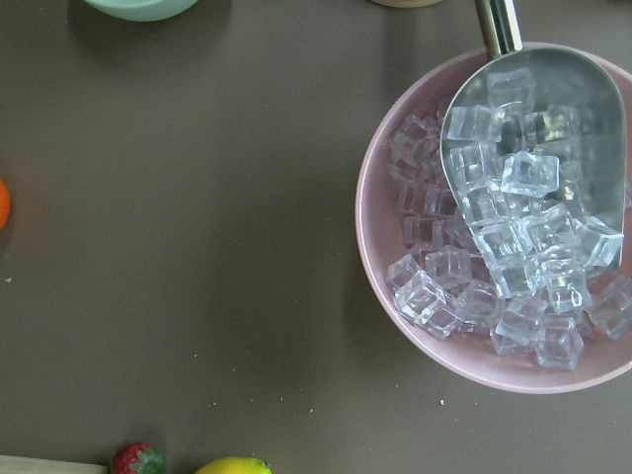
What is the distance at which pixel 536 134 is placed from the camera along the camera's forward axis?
27.3cm

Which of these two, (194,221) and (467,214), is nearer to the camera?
(467,214)

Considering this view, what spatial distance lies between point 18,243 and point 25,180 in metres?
0.051

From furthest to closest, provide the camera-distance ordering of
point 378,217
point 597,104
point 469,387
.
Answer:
point 469,387 > point 378,217 > point 597,104

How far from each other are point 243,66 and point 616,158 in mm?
273

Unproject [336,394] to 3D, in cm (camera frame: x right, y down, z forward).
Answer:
(1.4, 12.1, 34.8)

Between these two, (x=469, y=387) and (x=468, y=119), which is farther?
(x=469, y=387)

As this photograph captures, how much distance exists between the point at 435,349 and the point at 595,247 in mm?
109

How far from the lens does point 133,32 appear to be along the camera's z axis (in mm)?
377

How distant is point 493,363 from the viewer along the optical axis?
28.2 cm

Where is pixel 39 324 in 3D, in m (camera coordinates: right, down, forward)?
(-0.219, 0.070, 0.358)

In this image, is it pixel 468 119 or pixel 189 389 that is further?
pixel 189 389

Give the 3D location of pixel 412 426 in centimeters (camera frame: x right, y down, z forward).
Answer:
(7.2, 14.4, 34.4)

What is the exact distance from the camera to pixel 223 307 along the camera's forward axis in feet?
1.167

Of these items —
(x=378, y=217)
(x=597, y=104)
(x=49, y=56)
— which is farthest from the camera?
(x=49, y=56)

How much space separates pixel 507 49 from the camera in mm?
249

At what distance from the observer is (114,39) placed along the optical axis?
0.376 meters

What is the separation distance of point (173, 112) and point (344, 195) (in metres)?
0.154

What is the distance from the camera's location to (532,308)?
10.62 inches

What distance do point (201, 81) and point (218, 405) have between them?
257 mm

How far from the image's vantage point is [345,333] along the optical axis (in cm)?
35.2

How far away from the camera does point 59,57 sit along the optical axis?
376 mm

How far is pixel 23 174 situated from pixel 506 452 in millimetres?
435
